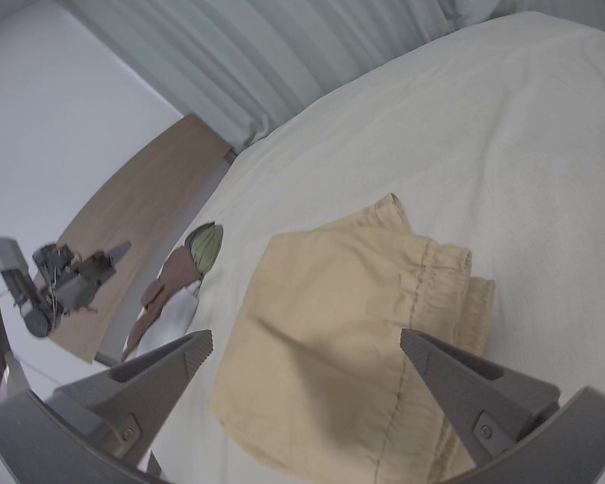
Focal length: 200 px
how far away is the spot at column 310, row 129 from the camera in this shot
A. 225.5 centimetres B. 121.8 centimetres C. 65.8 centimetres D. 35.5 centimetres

C

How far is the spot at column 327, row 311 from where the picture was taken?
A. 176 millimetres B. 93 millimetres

A

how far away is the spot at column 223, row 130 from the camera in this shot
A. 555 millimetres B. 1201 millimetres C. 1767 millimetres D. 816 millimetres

B

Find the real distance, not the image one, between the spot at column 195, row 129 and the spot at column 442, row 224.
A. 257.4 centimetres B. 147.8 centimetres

B

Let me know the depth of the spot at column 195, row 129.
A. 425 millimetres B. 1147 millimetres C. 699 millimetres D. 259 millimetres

B

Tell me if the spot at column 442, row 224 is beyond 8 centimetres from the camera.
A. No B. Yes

B

